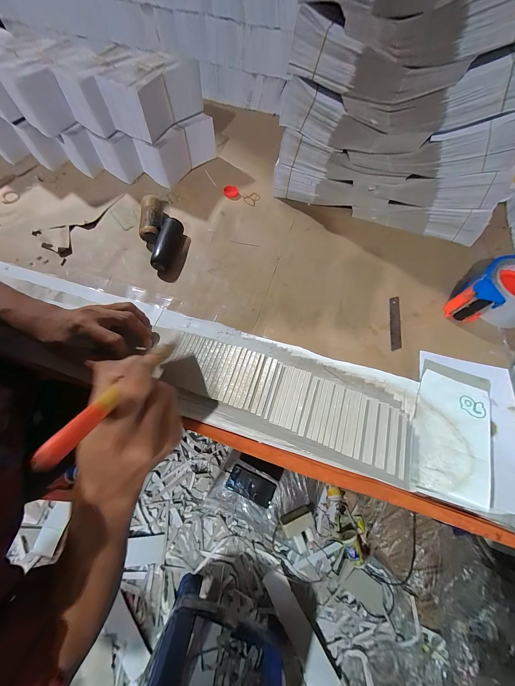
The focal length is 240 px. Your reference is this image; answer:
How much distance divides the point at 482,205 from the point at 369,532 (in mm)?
1029

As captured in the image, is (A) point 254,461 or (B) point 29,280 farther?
(A) point 254,461

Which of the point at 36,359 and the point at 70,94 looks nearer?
the point at 36,359

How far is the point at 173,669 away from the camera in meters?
0.661

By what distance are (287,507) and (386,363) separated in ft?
2.324

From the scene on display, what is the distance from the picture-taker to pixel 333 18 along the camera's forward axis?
1.004 feet

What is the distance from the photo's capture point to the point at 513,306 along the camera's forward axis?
0.366m

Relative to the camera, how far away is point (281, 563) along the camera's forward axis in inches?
32.49

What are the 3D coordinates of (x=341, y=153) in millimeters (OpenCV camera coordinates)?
(151, -340, 425)

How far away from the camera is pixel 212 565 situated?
825mm

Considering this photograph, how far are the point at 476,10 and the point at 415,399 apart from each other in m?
0.467

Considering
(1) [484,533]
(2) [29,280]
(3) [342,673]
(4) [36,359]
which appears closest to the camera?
(1) [484,533]

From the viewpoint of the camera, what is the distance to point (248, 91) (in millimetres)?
654

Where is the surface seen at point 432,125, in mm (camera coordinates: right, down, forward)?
(263, -327, 356)

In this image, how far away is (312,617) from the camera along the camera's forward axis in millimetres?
767

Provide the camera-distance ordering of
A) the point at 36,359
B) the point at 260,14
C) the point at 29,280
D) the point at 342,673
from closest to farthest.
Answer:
1. the point at 36,359
2. the point at 29,280
3. the point at 260,14
4. the point at 342,673

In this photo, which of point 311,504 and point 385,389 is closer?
point 385,389

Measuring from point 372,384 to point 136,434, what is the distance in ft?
1.006

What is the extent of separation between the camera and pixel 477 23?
279 millimetres

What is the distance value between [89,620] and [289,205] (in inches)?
27.50

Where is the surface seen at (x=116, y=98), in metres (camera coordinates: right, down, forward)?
(-0.253, -0.441, 0.427)

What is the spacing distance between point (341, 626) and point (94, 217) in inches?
53.96

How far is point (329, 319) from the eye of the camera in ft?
1.304
